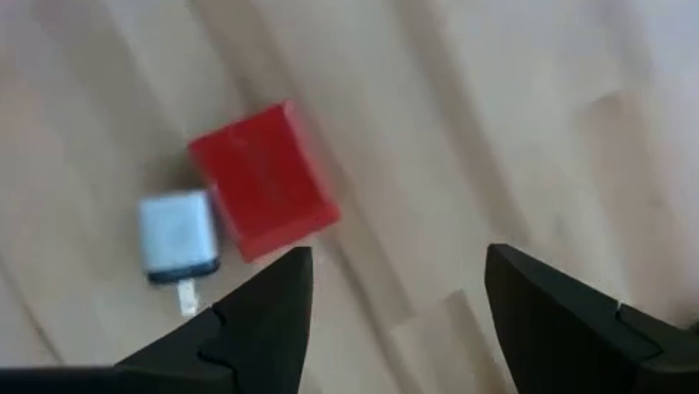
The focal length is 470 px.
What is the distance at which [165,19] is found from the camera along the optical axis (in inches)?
7.88

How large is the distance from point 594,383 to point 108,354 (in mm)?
214

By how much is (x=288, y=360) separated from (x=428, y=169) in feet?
0.515

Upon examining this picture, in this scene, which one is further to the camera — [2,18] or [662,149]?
[662,149]

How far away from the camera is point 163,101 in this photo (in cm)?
20.5

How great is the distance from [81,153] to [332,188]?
0.109 meters

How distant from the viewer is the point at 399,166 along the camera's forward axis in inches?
8.91

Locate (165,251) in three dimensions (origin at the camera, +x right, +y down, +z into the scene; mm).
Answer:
(-72, 21, 185)

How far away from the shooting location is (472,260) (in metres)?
0.240

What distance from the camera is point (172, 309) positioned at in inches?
8.59

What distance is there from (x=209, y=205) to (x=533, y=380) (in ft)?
0.477

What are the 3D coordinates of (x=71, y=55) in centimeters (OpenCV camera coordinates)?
(-11.5, -5.8, 19.6)

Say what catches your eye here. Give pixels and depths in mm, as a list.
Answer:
- small red block (261,201): 191 mm

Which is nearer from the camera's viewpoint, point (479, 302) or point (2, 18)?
point (2, 18)

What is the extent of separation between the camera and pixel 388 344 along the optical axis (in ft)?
0.783

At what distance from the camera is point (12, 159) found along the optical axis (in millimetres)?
198

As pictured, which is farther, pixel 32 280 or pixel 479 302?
pixel 479 302

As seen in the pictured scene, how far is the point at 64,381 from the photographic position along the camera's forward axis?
36 millimetres
